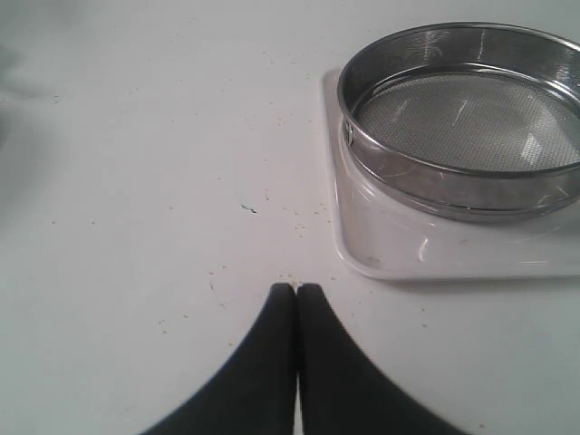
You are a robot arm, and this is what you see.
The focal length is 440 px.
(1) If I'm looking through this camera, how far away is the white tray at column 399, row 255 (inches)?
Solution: 11.4 inches
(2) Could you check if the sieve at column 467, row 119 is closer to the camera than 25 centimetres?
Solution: Nope
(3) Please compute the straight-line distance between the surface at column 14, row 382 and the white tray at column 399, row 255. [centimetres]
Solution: 23.1 centimetres
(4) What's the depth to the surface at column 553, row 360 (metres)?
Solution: 0.238 metres
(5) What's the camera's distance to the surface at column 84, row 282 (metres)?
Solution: 0.285 metres
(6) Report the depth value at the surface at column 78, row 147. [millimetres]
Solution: 390 millimetres
